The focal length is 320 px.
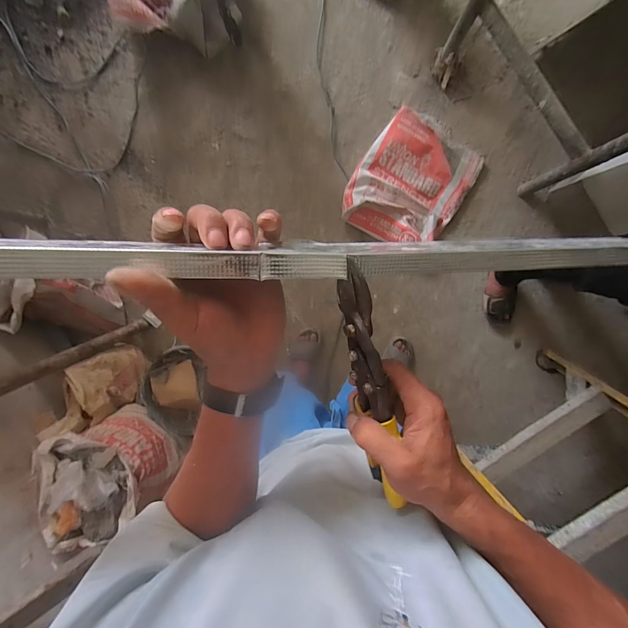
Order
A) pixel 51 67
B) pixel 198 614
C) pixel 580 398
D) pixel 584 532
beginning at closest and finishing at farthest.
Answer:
1. pixel 198 614
2. pixel 584 532
3. pixel 580 398
4. pixel 51 67

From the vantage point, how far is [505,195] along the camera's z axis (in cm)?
133.6

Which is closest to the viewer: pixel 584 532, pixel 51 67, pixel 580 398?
pixel 584 532

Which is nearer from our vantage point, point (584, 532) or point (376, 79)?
point (584, 532)

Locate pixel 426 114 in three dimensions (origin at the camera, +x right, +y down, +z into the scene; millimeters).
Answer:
(453, -807, 1305)

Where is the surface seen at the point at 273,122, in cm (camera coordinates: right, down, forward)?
(-16.8, -79.2, 133.7)

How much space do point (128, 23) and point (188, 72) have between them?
22.3 cm

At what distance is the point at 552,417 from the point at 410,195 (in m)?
1.00

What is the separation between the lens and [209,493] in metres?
0.30

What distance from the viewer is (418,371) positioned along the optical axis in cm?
140.6

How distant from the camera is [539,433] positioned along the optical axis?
1.21m

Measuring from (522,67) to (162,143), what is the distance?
1.30m

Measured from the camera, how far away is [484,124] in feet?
4.39

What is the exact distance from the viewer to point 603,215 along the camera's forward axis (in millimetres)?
1145

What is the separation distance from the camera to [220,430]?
294 mm

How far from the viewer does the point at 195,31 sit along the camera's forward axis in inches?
47.56

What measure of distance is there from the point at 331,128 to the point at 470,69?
608mm

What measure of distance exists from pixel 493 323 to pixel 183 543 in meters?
1.42

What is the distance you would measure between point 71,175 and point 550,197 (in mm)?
1988

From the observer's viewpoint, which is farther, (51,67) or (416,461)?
(51,67)

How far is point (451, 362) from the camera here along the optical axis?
1415mm

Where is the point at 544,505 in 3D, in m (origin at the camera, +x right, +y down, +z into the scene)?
(1.082, 0.897, 1.514)
